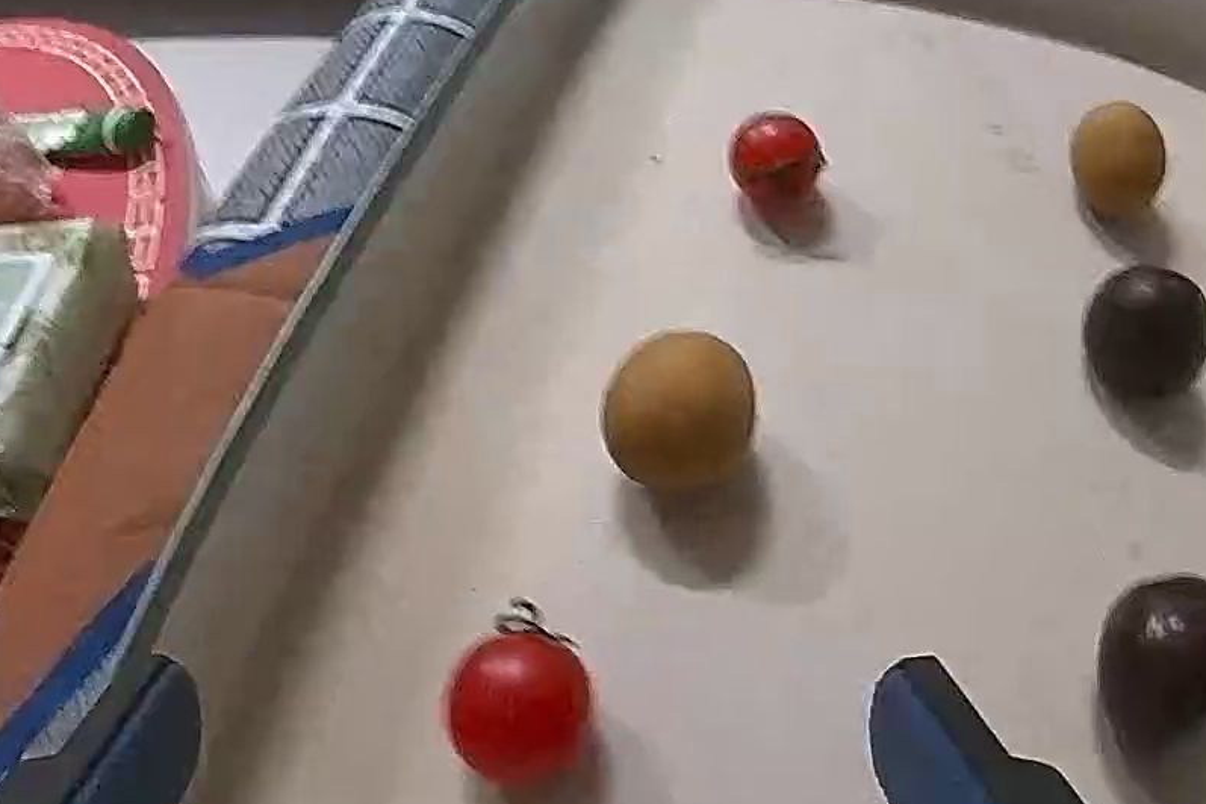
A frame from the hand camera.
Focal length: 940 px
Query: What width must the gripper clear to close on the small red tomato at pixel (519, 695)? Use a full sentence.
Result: The width across the small red tomato at pixel (519, 695) works out to 2.2 cm.
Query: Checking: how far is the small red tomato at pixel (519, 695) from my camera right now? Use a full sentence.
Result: The scene depth at the small red tomato at pixel (519, 695) is 12.5 cm.
